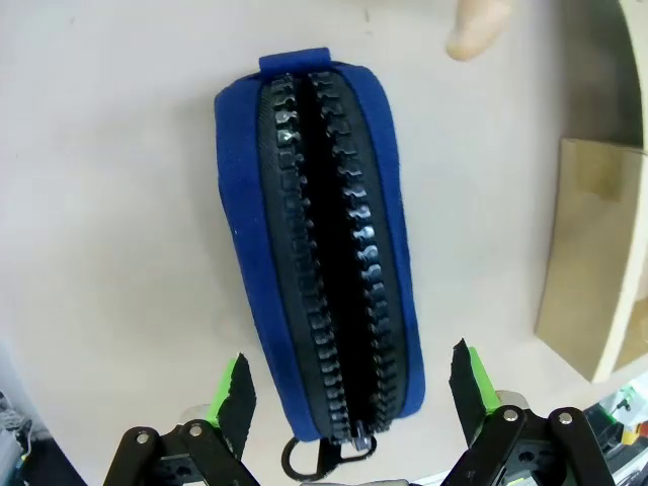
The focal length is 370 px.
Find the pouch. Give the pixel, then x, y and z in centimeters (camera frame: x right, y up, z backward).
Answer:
(319,254), at (-0.2, -0.2, -13.7)

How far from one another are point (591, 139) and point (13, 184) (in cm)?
46.2

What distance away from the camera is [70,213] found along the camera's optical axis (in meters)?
0.205

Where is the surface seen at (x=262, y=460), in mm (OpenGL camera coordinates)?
(-57, -195, -297)

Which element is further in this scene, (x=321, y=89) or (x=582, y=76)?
(x=582, y=76)

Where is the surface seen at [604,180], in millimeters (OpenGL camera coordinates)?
(202, 49, -207)

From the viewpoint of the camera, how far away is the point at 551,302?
0.919ft

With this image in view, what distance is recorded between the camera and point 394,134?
0.139 meters

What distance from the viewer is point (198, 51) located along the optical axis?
190 mm

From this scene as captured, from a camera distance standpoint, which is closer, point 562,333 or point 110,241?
point 110,241

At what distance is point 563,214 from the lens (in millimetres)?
258

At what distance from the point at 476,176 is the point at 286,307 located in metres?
0.178

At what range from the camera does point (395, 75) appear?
214mm

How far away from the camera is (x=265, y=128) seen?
0.411 feet

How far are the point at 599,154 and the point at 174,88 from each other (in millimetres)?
292

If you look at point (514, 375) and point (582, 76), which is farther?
point (514, 375)

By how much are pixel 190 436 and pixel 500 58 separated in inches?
11.19

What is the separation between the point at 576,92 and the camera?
0.238 m
